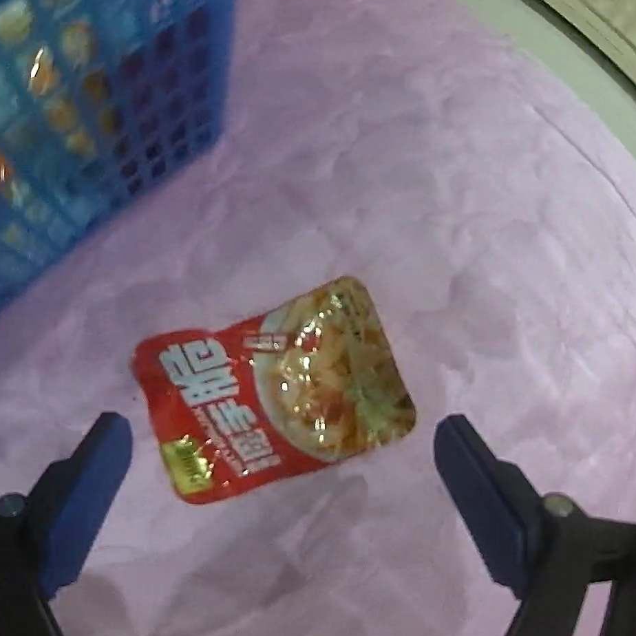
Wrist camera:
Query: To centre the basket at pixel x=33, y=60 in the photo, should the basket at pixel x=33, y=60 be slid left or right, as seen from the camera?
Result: right
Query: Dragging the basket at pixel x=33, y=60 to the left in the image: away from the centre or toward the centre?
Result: away from the centre
